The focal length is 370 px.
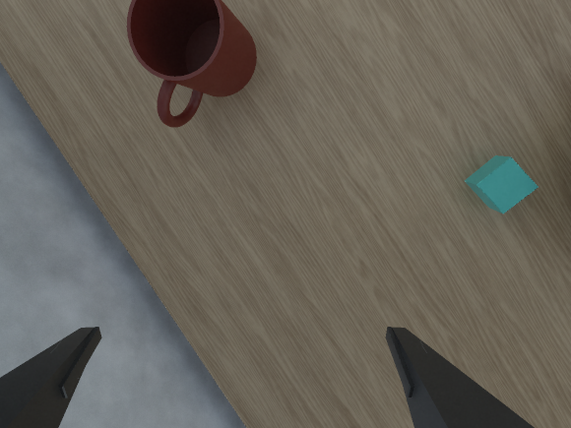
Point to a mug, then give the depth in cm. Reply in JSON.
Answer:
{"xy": [187, 40], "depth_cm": 35.6}

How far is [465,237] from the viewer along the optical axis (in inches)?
14.09

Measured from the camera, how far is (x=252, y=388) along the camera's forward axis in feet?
1.393

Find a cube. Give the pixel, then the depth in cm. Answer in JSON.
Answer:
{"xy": [501, 183], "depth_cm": 31.2}

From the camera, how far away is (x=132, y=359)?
37.2 centimetres

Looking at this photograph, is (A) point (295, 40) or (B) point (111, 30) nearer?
(A) point (295, 40)

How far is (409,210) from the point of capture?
1.184ft

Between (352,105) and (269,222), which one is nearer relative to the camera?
(352,105)

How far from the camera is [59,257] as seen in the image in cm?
36.0

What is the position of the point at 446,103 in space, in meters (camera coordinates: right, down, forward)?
(0.146, -0.100, 0.338)

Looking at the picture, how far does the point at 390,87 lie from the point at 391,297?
206 mm

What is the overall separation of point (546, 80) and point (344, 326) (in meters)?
0.294

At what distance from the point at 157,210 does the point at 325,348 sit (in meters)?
0.236

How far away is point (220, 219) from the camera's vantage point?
1.287ft

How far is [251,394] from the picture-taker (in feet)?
1.398

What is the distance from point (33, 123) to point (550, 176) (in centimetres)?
54.3

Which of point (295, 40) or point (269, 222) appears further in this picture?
point (269, 222)

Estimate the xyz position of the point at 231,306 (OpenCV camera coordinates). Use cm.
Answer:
(-5.9, 10.2, 40.9)

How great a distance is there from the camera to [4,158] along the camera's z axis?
0.363 meters
